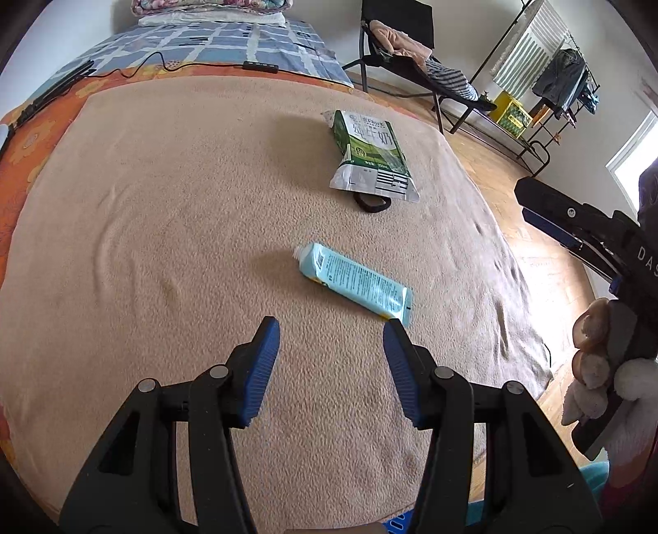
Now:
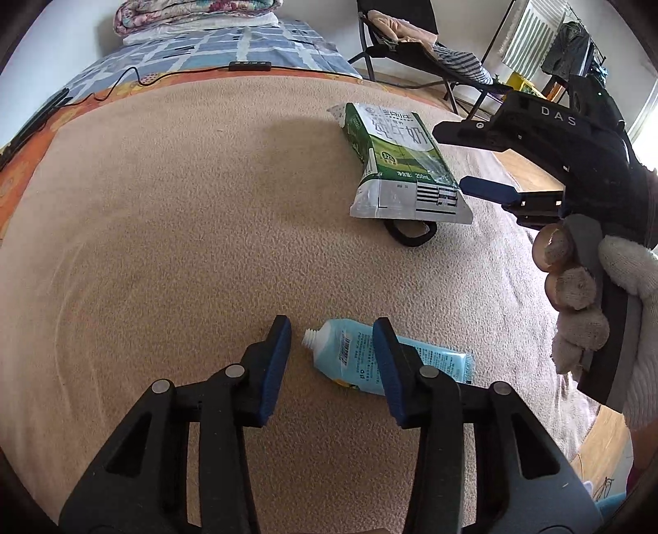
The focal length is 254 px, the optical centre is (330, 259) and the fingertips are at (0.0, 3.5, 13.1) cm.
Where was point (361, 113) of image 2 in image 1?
[346, 118]
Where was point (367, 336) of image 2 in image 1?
[335, 257]
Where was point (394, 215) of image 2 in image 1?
[360, 189]
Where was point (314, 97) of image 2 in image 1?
[312, 101]
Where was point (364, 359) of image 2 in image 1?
[332, 269]
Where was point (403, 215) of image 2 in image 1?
[366, 190]
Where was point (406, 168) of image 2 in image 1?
[371, 159]
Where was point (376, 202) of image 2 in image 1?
[348, 179]
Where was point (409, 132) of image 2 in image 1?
[380, 135]
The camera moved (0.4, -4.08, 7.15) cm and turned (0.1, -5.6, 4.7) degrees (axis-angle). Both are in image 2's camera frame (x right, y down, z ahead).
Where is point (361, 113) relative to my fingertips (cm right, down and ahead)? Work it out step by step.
In image 1: (346, 118)
Lens distortion: too large to triangulate
Depth: about 18.9 cm
Right of the camera: about 2.7 cm
Down from the camera: about -12.4 cm
From the fingertips = (right, down, depth) - fingertips = (2.7, -12.4, 18.9) - (0.0, 3.5, 13.1) = (2.7, -15.9, 5.8) cm
Would the fingertips close on that exact spot? no
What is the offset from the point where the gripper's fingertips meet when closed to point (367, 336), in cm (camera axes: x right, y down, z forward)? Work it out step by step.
In image 1: (335, 257)
Lens distortion: small
With the camera's turn undone = (335, 257) rotated by (-0.1, 5.6, -4.7) degrees = (360, 256)
Parallax in y = 256 - 336 = -80 px
Pixels from centre = 256 - 259 = -3 px
Depth = (focal length * move down - pixels from centre * move ahead) / parallax = (254 * (-4.08) - (-3) * 7.15) / (-80) = (-1036.32 - (-21.45)) / (-80) = -1014.87 / (-80) = 12.7 cm
Right of the camera: about 2.0 cm
Down from the camera: about 4.0 cm
From the fingertips = (right, down, depth) - fingertips = (2.0, 4.0, 12.7) - (0.0, 3.5, 13.1) = (2.0, 0.5, -0.4) cm
Would the fingertips close on that exact spot? yes
